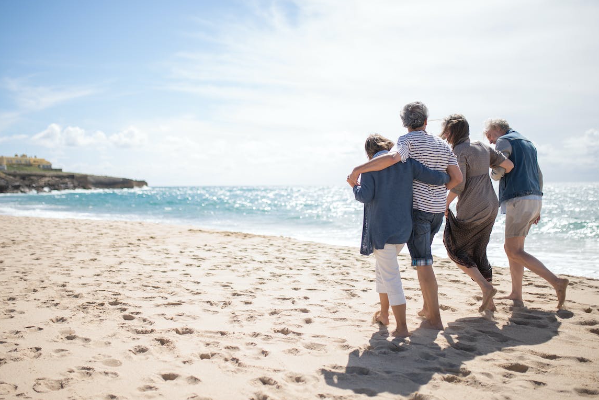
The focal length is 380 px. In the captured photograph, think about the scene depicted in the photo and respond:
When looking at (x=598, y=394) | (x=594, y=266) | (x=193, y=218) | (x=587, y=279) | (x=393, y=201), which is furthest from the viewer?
(x=193, y=218)

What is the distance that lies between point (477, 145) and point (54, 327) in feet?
14.0

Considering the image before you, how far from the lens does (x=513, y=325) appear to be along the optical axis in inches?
142

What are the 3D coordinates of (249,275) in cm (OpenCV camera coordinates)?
(-73, 111, 559)

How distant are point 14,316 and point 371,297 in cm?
372

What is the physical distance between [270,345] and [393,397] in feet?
3.62

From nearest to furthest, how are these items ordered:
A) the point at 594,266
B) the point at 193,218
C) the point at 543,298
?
the point at 543,298 → the point at 594,266 → the point at 193,218

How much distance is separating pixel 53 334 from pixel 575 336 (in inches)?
177

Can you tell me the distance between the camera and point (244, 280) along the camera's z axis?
5.31 m

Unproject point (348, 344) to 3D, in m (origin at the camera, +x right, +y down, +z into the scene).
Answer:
(0.40, 1.19, 3.13)

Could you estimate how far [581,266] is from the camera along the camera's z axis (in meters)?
7.15

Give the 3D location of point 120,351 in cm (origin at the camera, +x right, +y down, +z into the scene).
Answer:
(-140, 118, 295)

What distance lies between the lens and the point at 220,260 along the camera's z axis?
6.68m

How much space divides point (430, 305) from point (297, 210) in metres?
22.3

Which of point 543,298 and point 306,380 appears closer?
point 306,380

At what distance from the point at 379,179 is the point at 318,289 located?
2.17 meters

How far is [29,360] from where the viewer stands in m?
2.75

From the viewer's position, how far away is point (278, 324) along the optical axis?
3561mm

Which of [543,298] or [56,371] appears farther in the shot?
[543,298]

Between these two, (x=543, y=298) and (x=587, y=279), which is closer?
(x=543, y=298)

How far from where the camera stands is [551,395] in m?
2.38

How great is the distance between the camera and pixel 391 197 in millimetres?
3165

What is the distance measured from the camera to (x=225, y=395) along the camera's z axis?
235 cm
